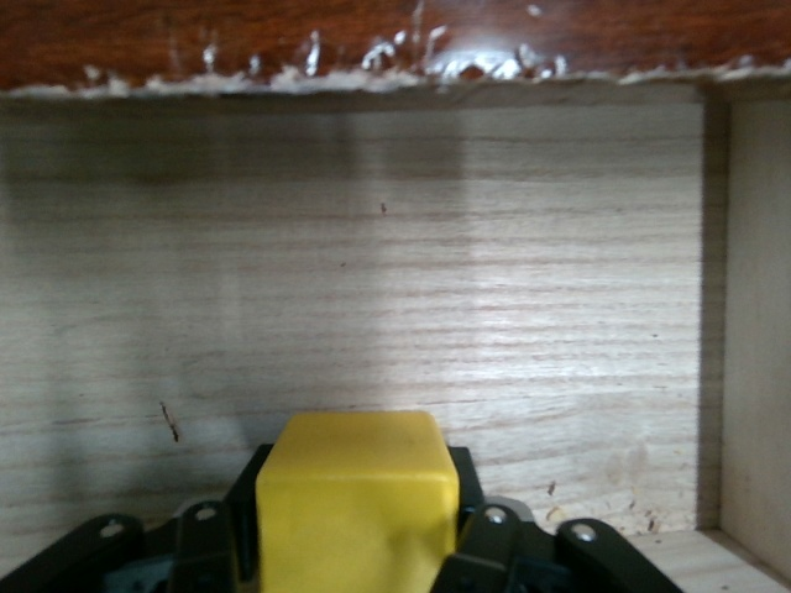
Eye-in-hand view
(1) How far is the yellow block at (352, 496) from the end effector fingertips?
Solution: That's about 52 millimeters.
